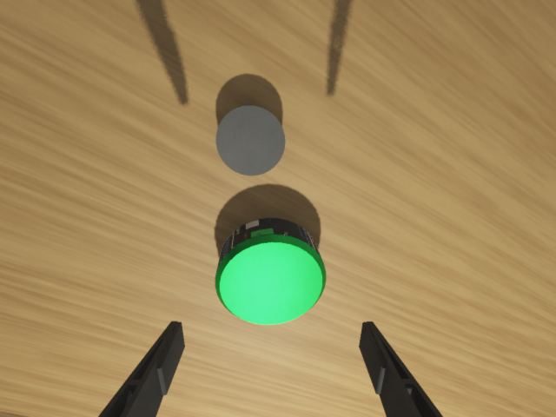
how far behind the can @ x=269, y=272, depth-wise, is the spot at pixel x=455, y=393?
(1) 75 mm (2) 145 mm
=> (2)
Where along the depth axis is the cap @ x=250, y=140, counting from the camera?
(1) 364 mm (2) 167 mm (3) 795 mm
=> (2)
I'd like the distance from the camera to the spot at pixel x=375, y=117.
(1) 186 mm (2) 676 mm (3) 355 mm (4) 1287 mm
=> (1)
